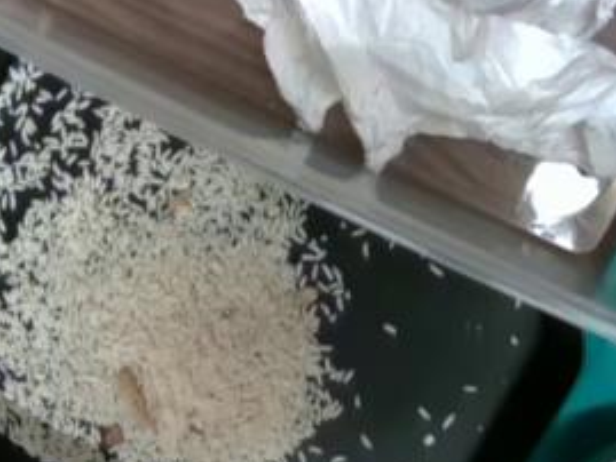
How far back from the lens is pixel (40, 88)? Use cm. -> I'd say 32.4 cm.
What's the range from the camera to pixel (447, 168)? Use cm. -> The depth is 29.4 cm.
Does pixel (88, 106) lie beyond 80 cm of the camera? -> no
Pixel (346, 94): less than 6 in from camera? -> no
